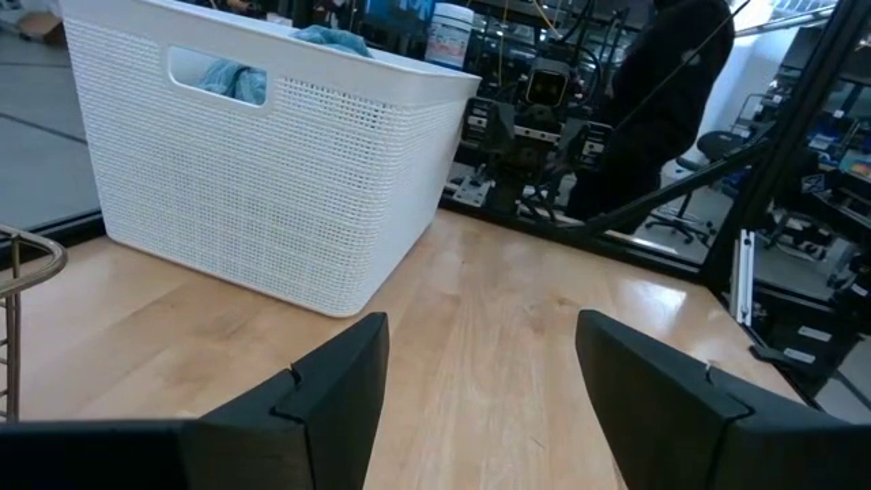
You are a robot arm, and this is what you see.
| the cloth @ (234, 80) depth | 382 mm. |
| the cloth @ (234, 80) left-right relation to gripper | Left. |
